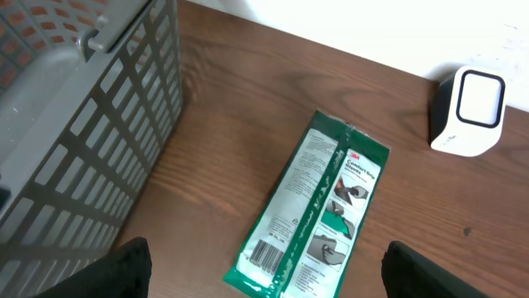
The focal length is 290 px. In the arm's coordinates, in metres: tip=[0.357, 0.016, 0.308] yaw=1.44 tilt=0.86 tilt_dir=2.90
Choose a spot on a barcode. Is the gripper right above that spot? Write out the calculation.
Barcode: pixel (265, 257)
Spot straight below the gripper: (235, 271)
Offset right in the picture ≈ 0.038 m
Offset up in the picture ≈ 0.017 m
Picture right, in the arm's axes = (cos(yaw), sin(yaw)) = (cos(1.44), sin(1.44)) = (0.130, 0.991)
Picture up, in the arm's axes = (-sin(yaw), cos(yaw)) = (-0.991, 0.130)
Move = offset right × picture right + offset up × picture up = 0.038 × (0.130, 0.991) + 0.017 × (-0.991, 0.130) = (-0.012, 0.040) m
Goal = tip + move = (0.357, 0.016) + (-0.012, 0.040) = (0.345, 0.056) m
Distance to move = √((-0.012)² + 0.040²) = 0.042 m
Lined up (within 0.02 m)? 0.042 ≥ 0.02, so no
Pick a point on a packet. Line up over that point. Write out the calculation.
Packet: pixel (286, 271)
Spot straight below the gripper: (235, 271)
Offset right in the picture ≈ 0.064 m
Offset up in the picture ≈ 0.000 m
Picture right, in the arm's axes = (cos(yaw), sin(yaw)) = (cos(1.44), sin(1.44)) = (0.130, 0.991)
Picture up, in the arm's axes = (-sin(yaw), cos(yaw)) = (-0.991, 0.130)
Move = offset right × picture right + offset up × picture up = 0.064 × (0.130, 0.991) + 0.000 × (-0.991, 0.130) = (0.008, 0.063) m
Goal = tip + move = (0.357, 0.016) + (0.008, 0.063) = (0.365, 0.079) m
Distance to move = √(0.008² + 0.063²) = 0.064 m
Lined up before moving (within 0.02 m)? 0.064 ≥ 0.02, so no
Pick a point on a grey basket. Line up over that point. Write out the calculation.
Grey basket: pixel (76, 167)
Spot straight below the gripper: (235, 271)
Offset right in the picture ≈ -0.125 m
Offset up in the picture ≈ 0.065 m
Picture right, in the arm's axes = (cos(yaw), sin(yaw)) = (cos(1.44), sin(1.44)) = (0.130, 0.991)
Picture up, in the arm's axes = (-sin(yaw), cos(yaw)) = (-0.991, 0.130)
Move = offset right × picture right + offset up × picture up = -0.125 × (0.130, 0.991) + 0.065 × (-0.991, 0.130) = (-0.081, -0.115) m
Goal = tip + move = (0.357, 0.016) + (-0.081, -0.115) = (0.276, -0.099) m
Distance to move = √((-0.081)² + (-0.115)²) = 0.141 m
Lined up before moving (within 0.02 m)? 0.141 ≥ 0.02, so no
